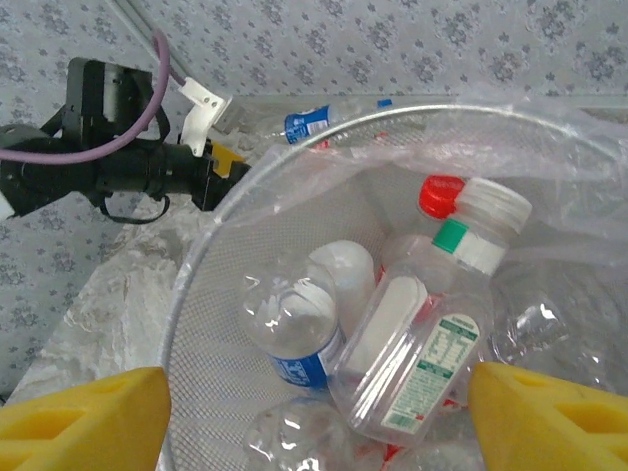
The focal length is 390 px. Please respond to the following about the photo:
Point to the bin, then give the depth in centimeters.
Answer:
[219, 296], 24.7 centimeters

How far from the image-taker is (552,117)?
0.19 meters

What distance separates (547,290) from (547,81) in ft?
1.45

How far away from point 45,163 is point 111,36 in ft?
1.85

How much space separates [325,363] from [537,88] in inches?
20.45

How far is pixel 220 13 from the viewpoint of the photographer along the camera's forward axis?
0.69 meters

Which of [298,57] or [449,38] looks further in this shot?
[298,57]

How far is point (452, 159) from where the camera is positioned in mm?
239

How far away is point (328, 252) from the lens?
0.30 m

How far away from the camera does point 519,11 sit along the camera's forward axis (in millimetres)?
472

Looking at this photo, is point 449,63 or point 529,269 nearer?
point 529,269

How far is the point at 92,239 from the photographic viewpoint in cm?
79.2

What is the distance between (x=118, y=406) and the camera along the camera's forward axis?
0.237 ft

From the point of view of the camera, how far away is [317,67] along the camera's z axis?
0.70 meters

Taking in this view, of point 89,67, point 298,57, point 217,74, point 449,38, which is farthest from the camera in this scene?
point 217,74

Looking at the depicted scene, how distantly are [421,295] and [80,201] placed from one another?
75.2 centimetres

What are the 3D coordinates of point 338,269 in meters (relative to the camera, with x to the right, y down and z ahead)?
(0.018, 0.024, 0.281)

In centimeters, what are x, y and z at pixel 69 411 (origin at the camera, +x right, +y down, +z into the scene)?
(-4.4, 3.2, 7.0)
